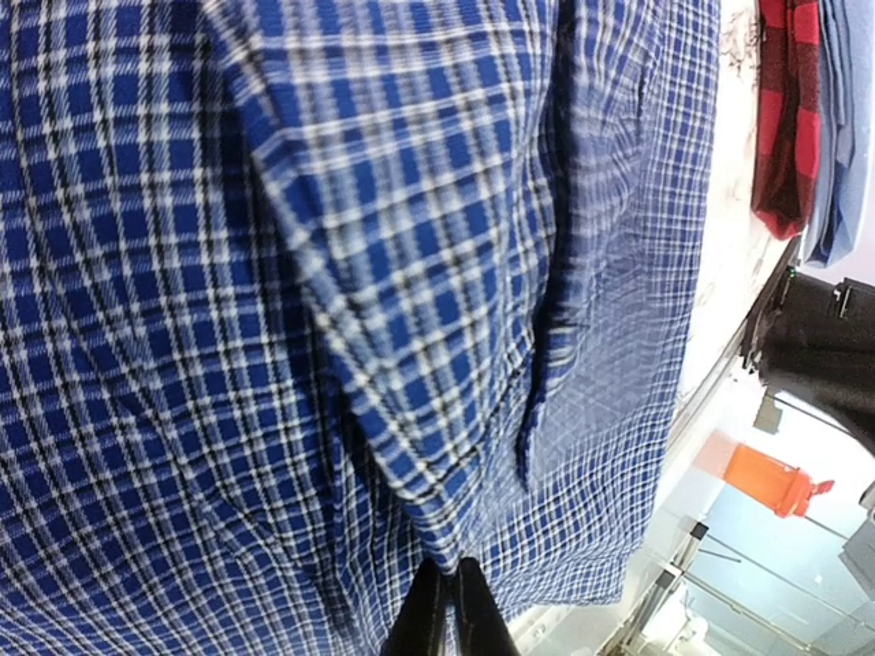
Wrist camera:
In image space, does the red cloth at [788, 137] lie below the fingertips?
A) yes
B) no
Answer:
B)
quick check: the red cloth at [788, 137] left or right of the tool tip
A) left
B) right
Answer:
B)
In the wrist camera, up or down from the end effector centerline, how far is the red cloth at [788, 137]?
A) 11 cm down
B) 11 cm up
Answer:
B)
